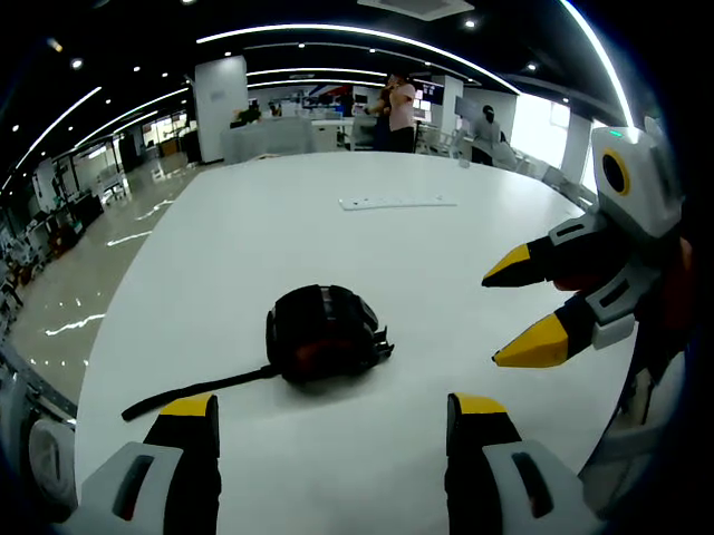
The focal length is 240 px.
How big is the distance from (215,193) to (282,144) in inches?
20.63

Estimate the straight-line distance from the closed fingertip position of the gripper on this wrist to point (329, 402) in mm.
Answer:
84

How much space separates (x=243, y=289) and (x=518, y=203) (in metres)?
0.854

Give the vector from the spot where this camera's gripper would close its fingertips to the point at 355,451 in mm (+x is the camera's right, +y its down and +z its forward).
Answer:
(6, 75, 37)

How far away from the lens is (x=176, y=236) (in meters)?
0.384

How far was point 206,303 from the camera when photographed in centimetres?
26.1

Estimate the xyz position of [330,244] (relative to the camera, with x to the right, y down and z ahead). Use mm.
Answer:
(-19, -58, 360)

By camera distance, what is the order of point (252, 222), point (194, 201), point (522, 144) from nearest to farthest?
point (252, 222), point (194, 201), point (522, 144)

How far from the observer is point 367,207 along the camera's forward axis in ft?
1.516

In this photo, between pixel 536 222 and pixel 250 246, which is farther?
pixel 536 222

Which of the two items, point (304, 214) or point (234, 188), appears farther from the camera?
point (234, 188)

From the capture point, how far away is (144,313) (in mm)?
240

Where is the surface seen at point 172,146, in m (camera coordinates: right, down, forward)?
(-4.272, -3.407, 4.028)

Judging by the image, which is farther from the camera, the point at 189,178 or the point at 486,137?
the point at 189,178

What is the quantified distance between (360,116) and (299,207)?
10.012 feet

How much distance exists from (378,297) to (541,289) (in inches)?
11.62

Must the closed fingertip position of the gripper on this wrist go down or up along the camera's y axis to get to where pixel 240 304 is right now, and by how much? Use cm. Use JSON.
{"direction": "up", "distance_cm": 3.2}

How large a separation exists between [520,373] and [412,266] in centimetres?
20.5

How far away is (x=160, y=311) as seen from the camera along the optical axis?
24.6 centimetres

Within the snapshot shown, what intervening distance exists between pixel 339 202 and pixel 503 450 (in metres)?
0.492

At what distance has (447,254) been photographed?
35.3 cm

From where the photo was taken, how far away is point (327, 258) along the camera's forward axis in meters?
0.333

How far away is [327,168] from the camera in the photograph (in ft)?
2.270

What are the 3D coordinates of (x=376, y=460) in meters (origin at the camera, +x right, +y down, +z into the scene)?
(0.026, 0.139, 0.146)

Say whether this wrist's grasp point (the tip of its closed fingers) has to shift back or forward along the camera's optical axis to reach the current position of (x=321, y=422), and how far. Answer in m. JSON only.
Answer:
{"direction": "forward", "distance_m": 0.055}

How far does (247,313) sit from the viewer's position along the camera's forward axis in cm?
25.4

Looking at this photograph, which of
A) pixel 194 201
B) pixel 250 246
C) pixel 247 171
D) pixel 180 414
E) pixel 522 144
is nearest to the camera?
pixel 180 414
